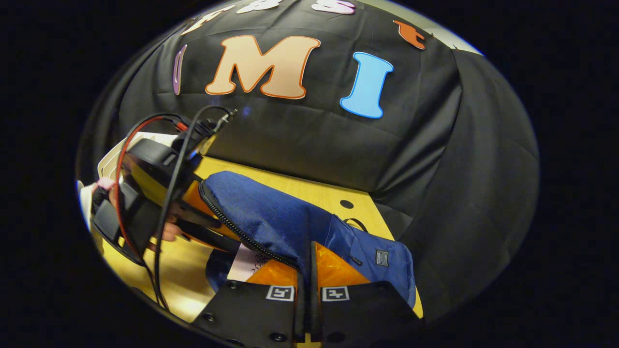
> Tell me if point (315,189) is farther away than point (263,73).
yes
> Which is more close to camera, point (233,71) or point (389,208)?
point (233,71)
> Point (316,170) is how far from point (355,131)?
roughly 228 millimeters
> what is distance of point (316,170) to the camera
roughly 616 millimeters
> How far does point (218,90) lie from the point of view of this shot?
roughly 418 millimeters
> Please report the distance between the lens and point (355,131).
roughly 526 millimeters
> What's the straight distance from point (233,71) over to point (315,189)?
roughly 606 millimeters
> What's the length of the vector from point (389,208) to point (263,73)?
roughly 862 millimeters
